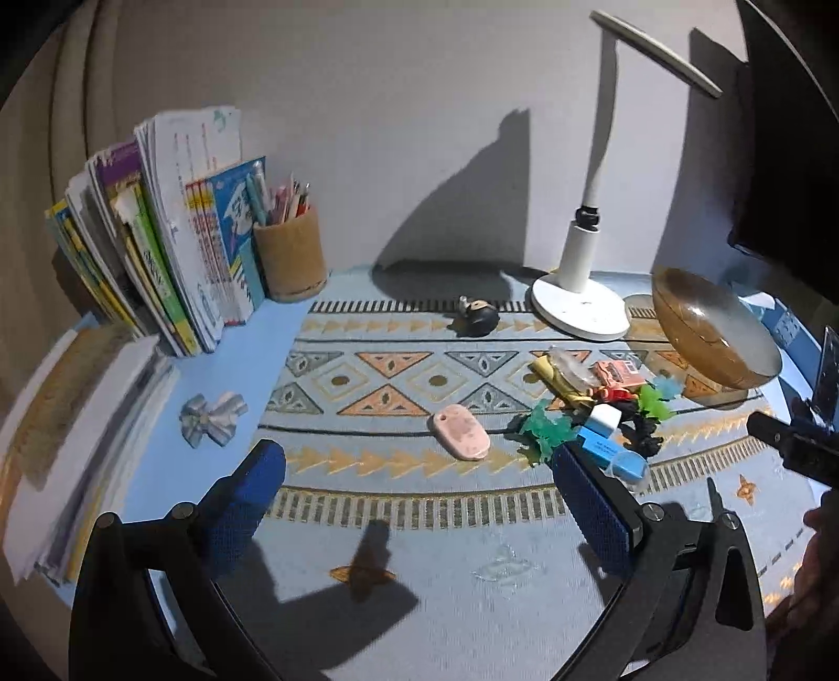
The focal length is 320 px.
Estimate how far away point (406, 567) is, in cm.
18.6
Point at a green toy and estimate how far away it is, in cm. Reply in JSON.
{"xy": [651, 401], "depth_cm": 27.4}
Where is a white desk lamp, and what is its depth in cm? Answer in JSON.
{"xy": [575, 304], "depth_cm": 40.8}
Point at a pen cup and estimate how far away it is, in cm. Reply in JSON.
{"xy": [289, 246], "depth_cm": 39.2}
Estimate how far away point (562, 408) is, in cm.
29.3
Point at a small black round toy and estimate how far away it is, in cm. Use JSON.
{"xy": [479, 315], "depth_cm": 36.1}
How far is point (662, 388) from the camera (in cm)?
28.8
